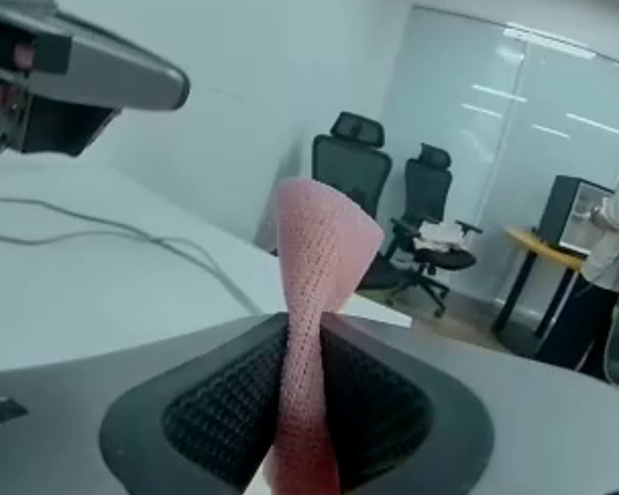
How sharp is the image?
Somewhat soft and blurry
I want to know how far the point at (x=304, y=381) is from point (x=290, y=84). In cm, please. Say it as you would aloud.
one hundred sixty-seven centimetres
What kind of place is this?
An office-like room
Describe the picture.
A gripper with black textured fingers holds a piece of pink fabric near a white table, with two black office chairs and a partly visible person in the background.
Depth-wise, point (x=261, y=186) or the point at (x=304, y=381): which comes first?
the point at (x=304, y=381)
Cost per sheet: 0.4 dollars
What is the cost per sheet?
0.4 dollars
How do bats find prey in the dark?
Many bats use echolocation, listening for echoes of their own calls.
